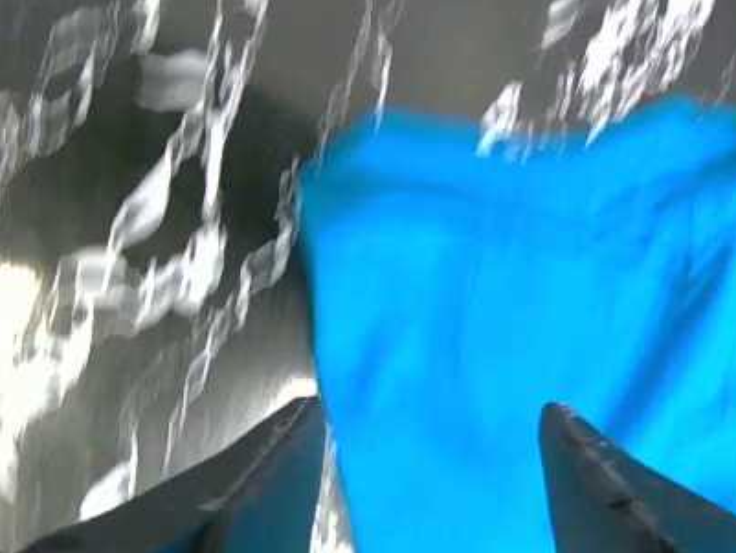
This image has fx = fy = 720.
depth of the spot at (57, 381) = 26 cm
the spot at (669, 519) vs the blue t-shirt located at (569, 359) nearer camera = the spot at (669, 519)
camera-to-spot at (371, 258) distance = 26 cm
